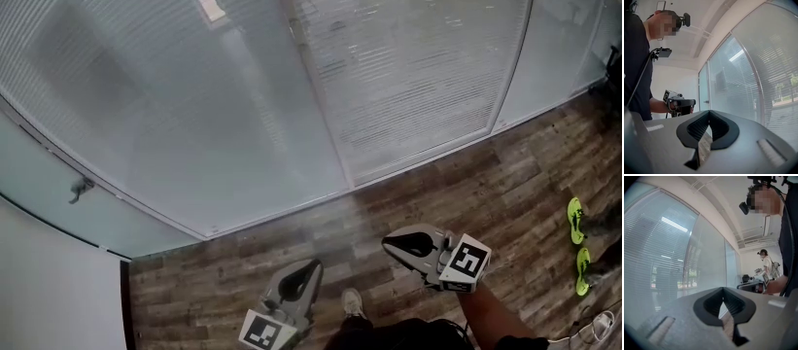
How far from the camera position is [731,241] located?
1950 mm

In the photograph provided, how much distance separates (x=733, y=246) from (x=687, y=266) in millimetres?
2190

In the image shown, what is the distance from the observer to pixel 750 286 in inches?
6.58

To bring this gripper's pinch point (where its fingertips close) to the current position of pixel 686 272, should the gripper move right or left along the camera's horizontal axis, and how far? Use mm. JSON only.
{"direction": "left", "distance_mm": 305}

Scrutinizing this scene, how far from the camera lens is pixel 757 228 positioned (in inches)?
64.34

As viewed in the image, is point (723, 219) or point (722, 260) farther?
point (723, 219)

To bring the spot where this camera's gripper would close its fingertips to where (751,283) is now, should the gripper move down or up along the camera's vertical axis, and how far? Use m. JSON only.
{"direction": "down", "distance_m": 0.043}

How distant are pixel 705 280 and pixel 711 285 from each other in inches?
6.71

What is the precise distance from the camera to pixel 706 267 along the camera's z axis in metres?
0.815

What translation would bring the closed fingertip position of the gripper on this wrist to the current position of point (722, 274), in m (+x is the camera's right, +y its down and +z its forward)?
(0.234, 0.208, 1.013)

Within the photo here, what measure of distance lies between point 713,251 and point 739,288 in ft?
2.879

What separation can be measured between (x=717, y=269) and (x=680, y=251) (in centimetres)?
72.0

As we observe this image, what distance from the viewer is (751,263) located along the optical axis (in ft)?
8.107

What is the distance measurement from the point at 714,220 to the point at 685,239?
3.607 feet

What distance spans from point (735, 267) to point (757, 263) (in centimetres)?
172.0

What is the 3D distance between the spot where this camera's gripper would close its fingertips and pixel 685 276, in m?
0.551

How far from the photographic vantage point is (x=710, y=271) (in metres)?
0.856

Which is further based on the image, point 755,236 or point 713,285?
point 755,236

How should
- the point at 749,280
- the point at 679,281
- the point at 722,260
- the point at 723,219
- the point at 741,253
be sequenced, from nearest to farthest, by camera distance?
the point at 749,280 < the point at 679,281 < the point at 722,260 < the point at 723,219 < the point at 741,253

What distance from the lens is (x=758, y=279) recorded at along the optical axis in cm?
18.1

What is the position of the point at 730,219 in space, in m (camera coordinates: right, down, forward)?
(0.797, -1.891, 1.725)

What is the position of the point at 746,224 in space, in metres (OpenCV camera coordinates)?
(1.566, -1.808, 1.667)

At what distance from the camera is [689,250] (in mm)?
639

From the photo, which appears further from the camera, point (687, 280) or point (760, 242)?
point (760, 242)

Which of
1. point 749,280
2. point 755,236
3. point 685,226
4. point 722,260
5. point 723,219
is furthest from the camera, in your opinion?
point 755,236

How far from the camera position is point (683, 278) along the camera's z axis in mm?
536

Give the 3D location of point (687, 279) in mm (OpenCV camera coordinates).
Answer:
(-270, 183, 566)
